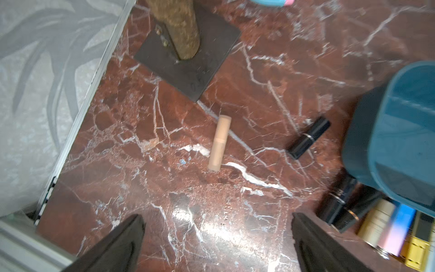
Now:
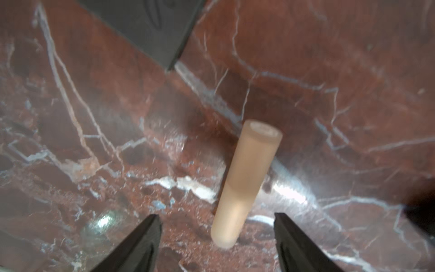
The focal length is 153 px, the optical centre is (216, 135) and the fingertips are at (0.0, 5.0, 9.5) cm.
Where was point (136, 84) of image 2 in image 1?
[183, 107]
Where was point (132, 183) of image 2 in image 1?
[171, 150]
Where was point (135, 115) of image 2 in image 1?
[180, 118]
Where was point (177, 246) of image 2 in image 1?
[188, 191]
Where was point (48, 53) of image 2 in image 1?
[154, 98]
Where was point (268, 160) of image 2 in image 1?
[228, 125]
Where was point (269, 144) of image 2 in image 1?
[227, 119]
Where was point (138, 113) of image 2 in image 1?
[181, 117]
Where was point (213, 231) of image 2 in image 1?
[209, 164]
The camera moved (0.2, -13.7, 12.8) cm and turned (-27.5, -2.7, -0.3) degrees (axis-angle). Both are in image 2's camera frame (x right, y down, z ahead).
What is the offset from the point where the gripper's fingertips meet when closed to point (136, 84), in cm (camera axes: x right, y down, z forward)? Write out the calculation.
Match in image 1: (183, 107)
Lens distortion: small
Corrected for the turn = (183, 107) rotated by (27.5, 2.7, 0.3) degrees = (184, 17)
Disparity in y = 17 - 84 = -67 px
Pixels from centre = 17 - 135 = -118 px
Depth = (focal length * move down - pixels from centre * move ahead) / disparity = (153 * (-13.7) - (-118) * 12.8) / (-67) = (-2096.1 - (-1510.4)) / (-67) = -585.7 / (-67) = 8.7 cm
Right of the camera: about -4.6 cm
Down from the camera: about -2.7 cm
From the fingertips = (right, down, depth) - fingertips = (-4.6, -2.7, 8.7) - (0.0, 5.0, 9.5) = (-4.6, -7.7, -0.8) cm
Between the fingers? no
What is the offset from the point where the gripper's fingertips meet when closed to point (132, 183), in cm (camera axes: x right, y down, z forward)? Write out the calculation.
Match in image 1: (171, 150)
Lens distortion: small
Corrected for the turn = (171, 150) rotated by (27.5, 2.7, 0.3) degrees = (176, 74)
Disparity in y = 74 - 183 = -109 px
Pixels from centre = 74 - 135 = -61 px
Depth = (focal length * move down - pixels from centre * move ahead) / disparity = (153 * (-13.7) - (-61) * 12.8) / (-109) = (-2096.1 - (-780.8)) / (-109) = -1315.3 / (-109) = 12.1 cm
Right of the camera: about -6.7 cm
Down from the camera: about 3.6 cm
From the fingertips = (right, down, depth) - fingertips = (-6.7, 3.6, 12.1) - (0.0, 5.0, 9.5) = (-6.7, -1.4, 2.6) cm
Between the fingers? no
